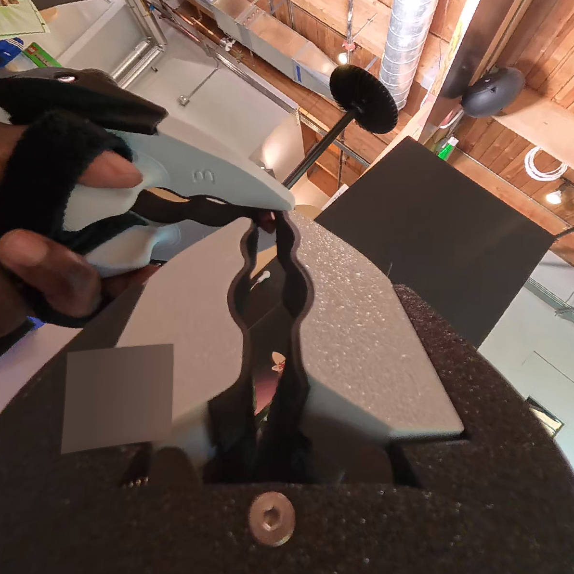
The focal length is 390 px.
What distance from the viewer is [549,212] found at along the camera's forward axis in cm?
409.9

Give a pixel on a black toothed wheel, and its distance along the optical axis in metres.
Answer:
(362, 98), 1.790 metres

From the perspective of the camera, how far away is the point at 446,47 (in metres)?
3.027

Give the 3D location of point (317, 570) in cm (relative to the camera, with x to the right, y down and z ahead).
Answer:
(0.3, 3.2, 4.9)

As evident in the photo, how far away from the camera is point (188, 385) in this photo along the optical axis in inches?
2.82

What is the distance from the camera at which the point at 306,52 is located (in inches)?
138.28

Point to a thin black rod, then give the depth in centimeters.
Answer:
(327, 141), 182.9 centimeters

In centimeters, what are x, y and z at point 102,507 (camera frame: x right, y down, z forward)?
(-2.4, 2.8, 5.2)

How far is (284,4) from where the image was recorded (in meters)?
4.136

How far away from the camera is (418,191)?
61.1 cm

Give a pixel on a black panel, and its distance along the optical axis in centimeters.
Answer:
(427, 228), 58.8 centimeters

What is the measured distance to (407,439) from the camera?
6.6 cm

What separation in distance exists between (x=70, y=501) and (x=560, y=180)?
14.834 feet

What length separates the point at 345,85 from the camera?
1.810 metres
